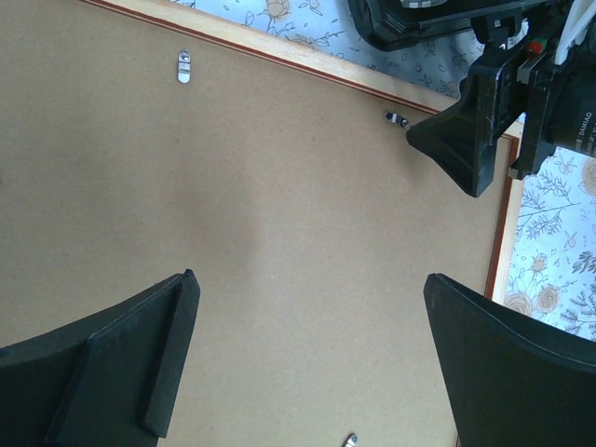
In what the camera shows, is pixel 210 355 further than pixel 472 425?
Yes

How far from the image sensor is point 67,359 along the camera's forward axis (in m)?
0.074

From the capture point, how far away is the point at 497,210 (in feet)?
1.196

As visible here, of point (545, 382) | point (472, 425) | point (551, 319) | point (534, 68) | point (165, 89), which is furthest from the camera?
point (551, 319)

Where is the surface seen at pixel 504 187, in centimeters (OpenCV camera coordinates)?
(19.3, -3.4, 36.5)

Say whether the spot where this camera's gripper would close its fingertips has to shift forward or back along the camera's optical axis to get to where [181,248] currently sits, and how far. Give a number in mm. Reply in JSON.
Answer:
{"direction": "forward", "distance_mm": 141}

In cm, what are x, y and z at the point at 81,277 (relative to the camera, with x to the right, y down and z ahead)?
(-14.5, 3.7, 27.3)

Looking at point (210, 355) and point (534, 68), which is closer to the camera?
point (534, 68)

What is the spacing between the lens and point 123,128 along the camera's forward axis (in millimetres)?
276

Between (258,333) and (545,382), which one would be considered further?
(258,333)

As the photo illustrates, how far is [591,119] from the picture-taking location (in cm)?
20.9

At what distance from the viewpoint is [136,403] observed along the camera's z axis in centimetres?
10.0

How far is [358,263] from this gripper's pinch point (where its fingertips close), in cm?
18.5

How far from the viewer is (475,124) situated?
239mm

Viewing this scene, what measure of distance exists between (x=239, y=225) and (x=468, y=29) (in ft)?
0.824

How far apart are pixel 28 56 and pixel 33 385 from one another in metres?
0.264

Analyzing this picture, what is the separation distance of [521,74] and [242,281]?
22.4 centimetres

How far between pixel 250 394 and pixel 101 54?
0.859 ft

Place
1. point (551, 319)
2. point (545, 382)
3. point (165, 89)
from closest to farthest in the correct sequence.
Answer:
point (545, 382), point (165, 89), point (551, 319)

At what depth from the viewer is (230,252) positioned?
299mm

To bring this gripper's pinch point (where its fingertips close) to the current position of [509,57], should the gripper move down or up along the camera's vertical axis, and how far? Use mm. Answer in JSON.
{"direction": "up", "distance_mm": 107}

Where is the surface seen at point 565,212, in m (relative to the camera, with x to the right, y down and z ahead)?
(0.272, -0.011, 0.391)

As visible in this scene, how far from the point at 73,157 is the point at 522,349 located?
0.280 meters

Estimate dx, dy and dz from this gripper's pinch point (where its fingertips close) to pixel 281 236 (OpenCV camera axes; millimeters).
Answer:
(-17, -11, 161)

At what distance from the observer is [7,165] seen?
0.259 m

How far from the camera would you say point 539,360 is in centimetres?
7.1

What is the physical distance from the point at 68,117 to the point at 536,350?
0.947ft
